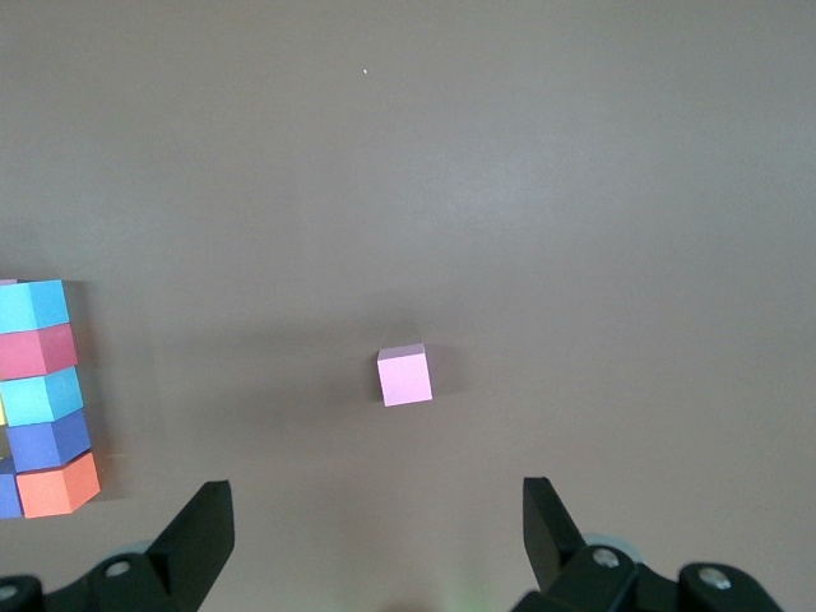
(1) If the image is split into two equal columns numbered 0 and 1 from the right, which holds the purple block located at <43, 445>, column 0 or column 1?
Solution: Column 1.
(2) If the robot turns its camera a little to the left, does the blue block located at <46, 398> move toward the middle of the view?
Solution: Yes.
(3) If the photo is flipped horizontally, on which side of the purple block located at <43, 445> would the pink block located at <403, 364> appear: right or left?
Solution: Left.
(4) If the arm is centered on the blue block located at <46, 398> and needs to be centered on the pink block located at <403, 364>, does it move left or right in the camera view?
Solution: Right.
